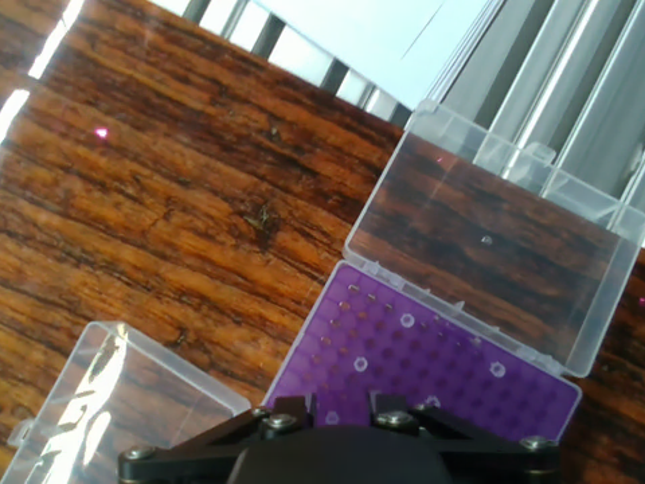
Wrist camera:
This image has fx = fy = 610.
Operator: How far away from the viewer does the surface at <503, 109> sit? (in centimeters) A rough figure will do. Tell me briefly.
Robot: About 31cm from the camera.
Operator: Let me know the depth of the surface at <7, 244>. (in centimeters) A rough figure will do. Tell me briefly.
Robot: Roughly 32cm.
Operator: Range to the surface at <461, 328>? (in centimeters) A rough figure will do. Tell me briefly.
Robot: About 27cm.
Operator: In three-dimensional space, how far apart are the surface at <542, 398> and the surface at <7, 244>? (in centimeters) A rough figure will do. Tell me briefly.
Robot: Around 27cm, point to point.
Operator: How far is the surface at <126, 399> from where the picture was taken? (in centimeters) A rough figure will do. Tell me briefly.
Robot: Roughly 31cm from the viewpoint.
Operator: Check if the surface at <542, 398> is closer to camera than the surface at <61, 459>. True or false?
Robot: True
